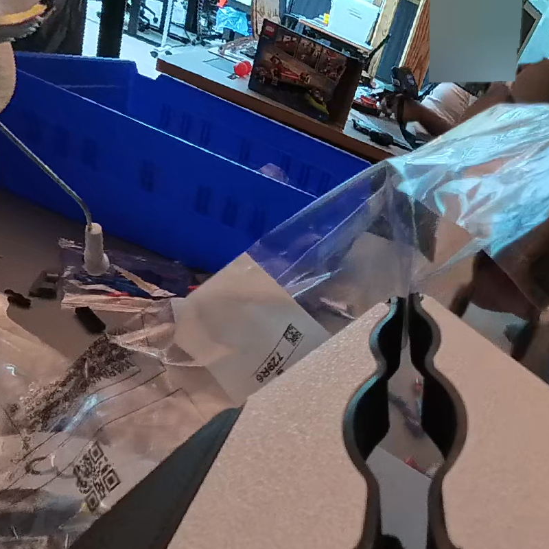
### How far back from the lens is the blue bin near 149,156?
47.7 centimeters

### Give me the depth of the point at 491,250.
13.8 centimeters

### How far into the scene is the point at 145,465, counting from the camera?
18.7 centimeters

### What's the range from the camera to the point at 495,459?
7.5 centimeters

